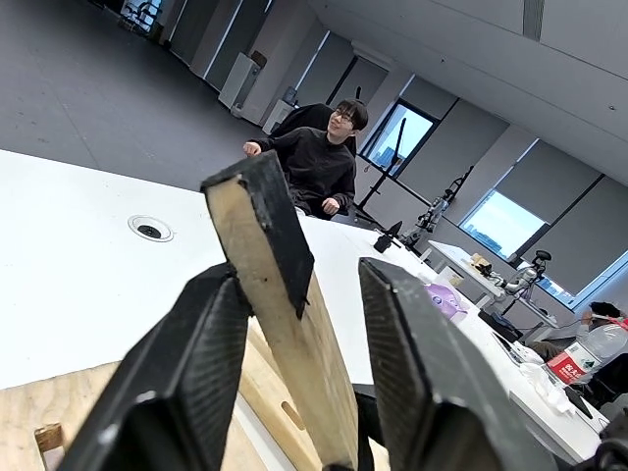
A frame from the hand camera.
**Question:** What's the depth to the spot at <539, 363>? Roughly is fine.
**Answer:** approximately 103 centimetres

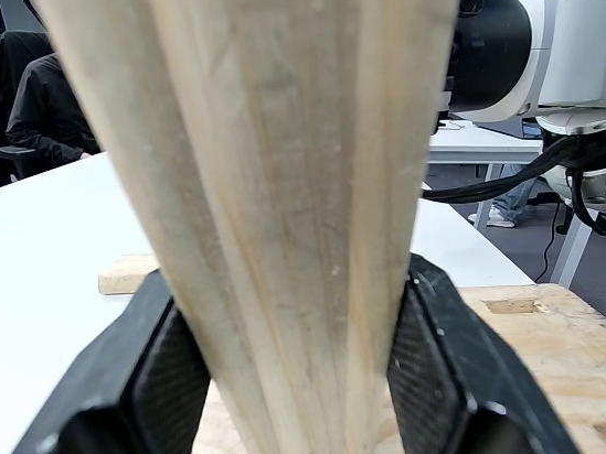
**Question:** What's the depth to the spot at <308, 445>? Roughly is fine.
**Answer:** approximately 9 centimetres

